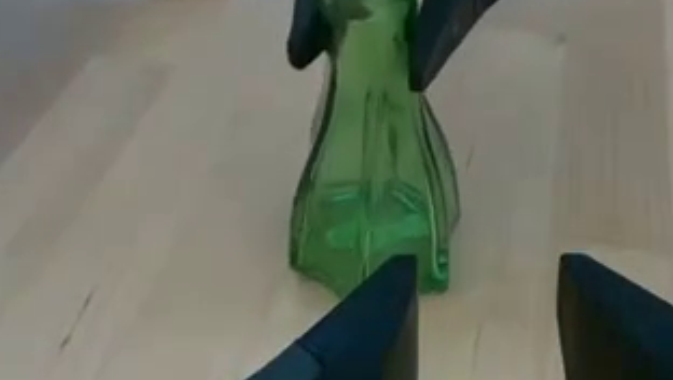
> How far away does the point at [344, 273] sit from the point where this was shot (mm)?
240
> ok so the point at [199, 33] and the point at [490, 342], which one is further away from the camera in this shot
point at [199, 33]
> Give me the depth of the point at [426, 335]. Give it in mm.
240
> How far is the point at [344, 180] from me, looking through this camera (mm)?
218
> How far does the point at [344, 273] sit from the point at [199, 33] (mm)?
185
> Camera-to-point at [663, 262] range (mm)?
247
